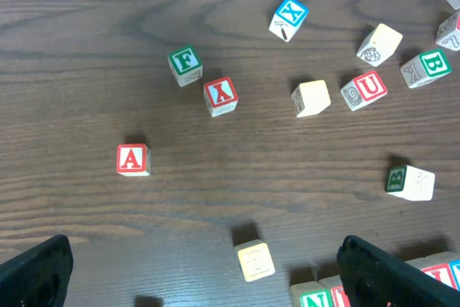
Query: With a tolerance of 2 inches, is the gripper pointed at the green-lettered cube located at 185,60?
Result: yes
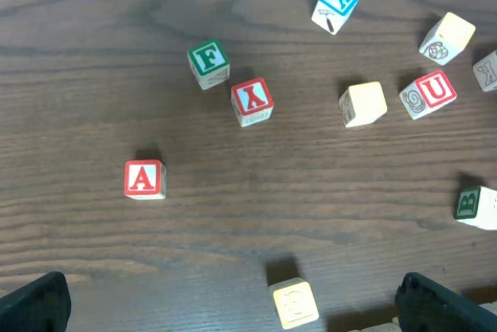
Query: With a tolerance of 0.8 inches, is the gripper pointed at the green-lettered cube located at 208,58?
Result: no
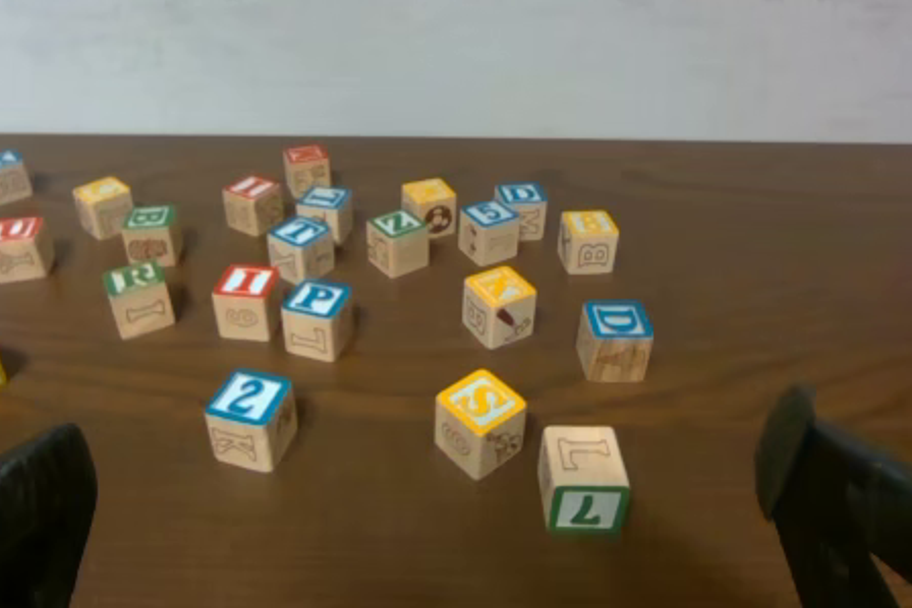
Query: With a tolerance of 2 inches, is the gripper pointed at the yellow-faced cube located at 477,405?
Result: no
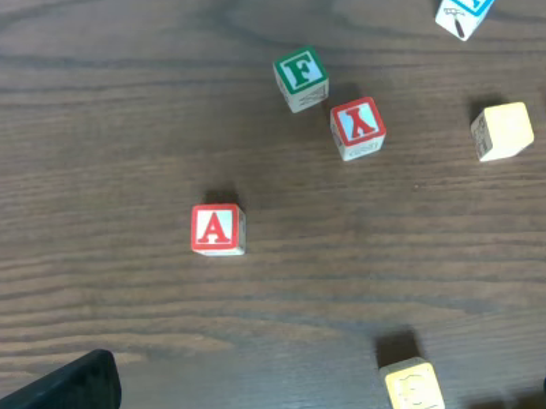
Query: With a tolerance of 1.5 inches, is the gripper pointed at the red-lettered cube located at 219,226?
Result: no
